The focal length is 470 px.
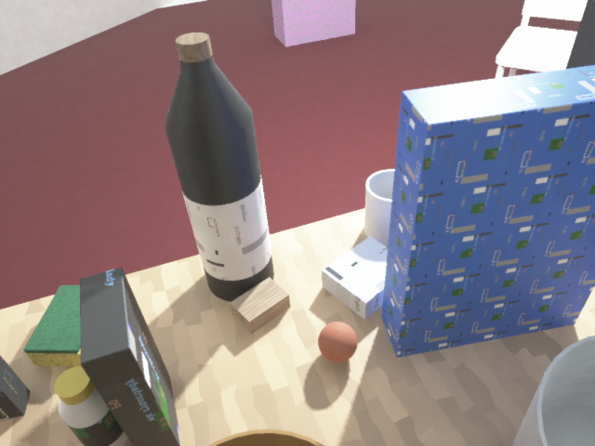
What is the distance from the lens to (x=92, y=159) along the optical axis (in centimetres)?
235.5

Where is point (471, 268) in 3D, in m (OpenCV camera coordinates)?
(0.162, 0.042, 0.437)

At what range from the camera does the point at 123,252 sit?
1.822 metres

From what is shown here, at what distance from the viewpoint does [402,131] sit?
383 mm

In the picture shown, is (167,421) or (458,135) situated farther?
(167,421)

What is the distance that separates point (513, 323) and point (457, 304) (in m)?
0.089

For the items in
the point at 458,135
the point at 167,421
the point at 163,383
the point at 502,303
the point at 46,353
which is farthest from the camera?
the point at 46,353

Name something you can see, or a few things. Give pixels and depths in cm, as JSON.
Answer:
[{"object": "block", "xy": [260, 305], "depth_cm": 55.3}, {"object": "box", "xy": [359, 277], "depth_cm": 56.7}, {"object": "ball", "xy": [337, 342], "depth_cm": 49.0}]

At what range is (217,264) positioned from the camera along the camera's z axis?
21.59 inches

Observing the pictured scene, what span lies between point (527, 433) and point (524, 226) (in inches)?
6.63

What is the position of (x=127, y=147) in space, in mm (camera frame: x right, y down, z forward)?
(-873, -390, 2423)

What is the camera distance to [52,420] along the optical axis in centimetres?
48.5

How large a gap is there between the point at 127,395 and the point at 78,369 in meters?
0.078

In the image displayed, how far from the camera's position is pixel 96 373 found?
0.341 metres

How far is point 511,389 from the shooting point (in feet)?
1.573

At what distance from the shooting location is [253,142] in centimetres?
47.7

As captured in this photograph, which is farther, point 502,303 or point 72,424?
point 502,303

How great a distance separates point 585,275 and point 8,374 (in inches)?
23.23
